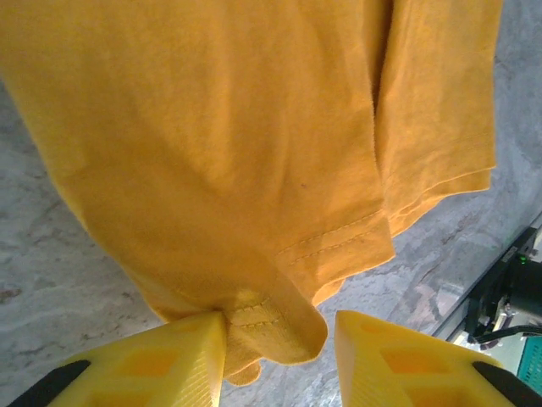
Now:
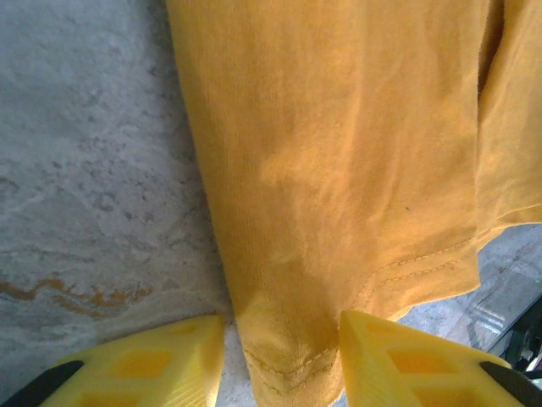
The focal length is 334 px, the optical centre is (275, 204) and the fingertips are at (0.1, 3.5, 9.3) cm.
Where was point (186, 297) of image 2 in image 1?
[67, 294]
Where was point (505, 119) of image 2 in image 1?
[416, 93]
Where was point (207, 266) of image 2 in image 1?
[87, 261]
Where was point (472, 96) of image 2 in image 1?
[360, 69]
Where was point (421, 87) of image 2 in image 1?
[302, 64]
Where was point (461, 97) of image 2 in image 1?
[347, 71]
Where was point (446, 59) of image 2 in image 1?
[325, 34]
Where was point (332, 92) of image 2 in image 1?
[184, 72]
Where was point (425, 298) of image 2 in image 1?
[341, 273]
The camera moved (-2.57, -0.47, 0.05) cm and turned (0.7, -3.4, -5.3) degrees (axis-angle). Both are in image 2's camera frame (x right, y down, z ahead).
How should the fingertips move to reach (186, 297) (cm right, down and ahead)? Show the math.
Same point in image 1: (67, 294)
Lens distortion: small
Corrected for the turn = (67, 294) rotated by (-0.7, 3.4, 5.3) degrees = (86, 277)
Disparity in x = 86 - 186 = -100 px
Pixels from centre = 86 - 275 = -189 px
Depth = (focal length * move right - pixels from centre * move ahead) / disparity = (334 * (-2.57) - (-189) * 0.05) / (-100) = (-858.38 - (-9.45)) / (-100) = -848.93 / (-100) = 8.5 cm
Right of the camera = (x - centre x) * depth / focal length = (186 - 275) * 8.5 / 334 = -2.3 cm
Down from the camera = (y - centre y) * depth / focal length = (297 - 204) * 8.5 / 334 = 2.4 cm
From the fingertips = (right, down, depth) - fingertips = (-2.3, 2.4, 8.5) - (0.1, 3.5, 9.3) = (-2.4, -1.1, -0.8) cm
Would closing now pinch that exact spot? maybe
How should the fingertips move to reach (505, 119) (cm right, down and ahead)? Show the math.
Same point in image 1: (416, 93)
Lens distortion: small
Corrected for the turn = (416, 93) rotated by (-0.7, 3.4, 5.3) degrees = (449, 109)
Disparity in x = 449 - 505 = -56 px
Pixels from centre = 449 - 275 = 174 px
Depth = (focal length * move right - pixels from centre * move ahead) / disparity = (334 * (-2.57) - 174 * 0.05) / (-56) = (-858.38 - 8.7) / (-56) = -867.08 / (-56) = 15.5 cm
Right of the camera ≈ 10.9 cm
Down from the camera ≈ -4.0 cm
From the fingertips = (right, down, depth) - fingertips = (10.9, -4.0, 15.5) - (0.1, 3.5, 9.3) = (10.8, -7.5, 6.2) cm
Would closing now pinch that exact spot? no
